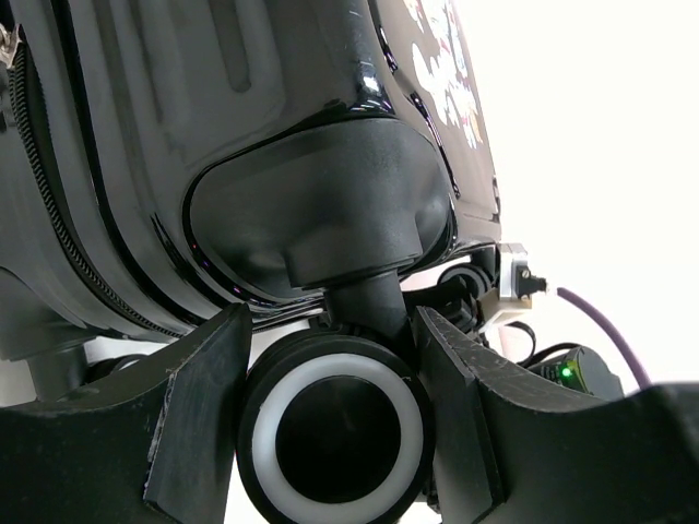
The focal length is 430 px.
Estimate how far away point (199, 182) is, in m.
0.141
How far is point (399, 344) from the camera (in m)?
0.133
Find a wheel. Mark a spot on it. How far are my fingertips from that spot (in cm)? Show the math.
Where the fingertips would meet: pixel (334, 309), depth ≈ 14.9 cm
Wheel: pixel (335, 430), depth ≈ 11.2 cm
Ahead = object depth - fingertip depth = 11.2 - 14.9 = -3.7 cm
Right of the fingertips ≈ 0.2 cm
Down from the fingertips ≈ 2.8 cm
Total distance = √(ahead² + right² + down²) = √((-3.7)² + 0.2² + 2.8²) = 4.6 cm
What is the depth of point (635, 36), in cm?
63.3
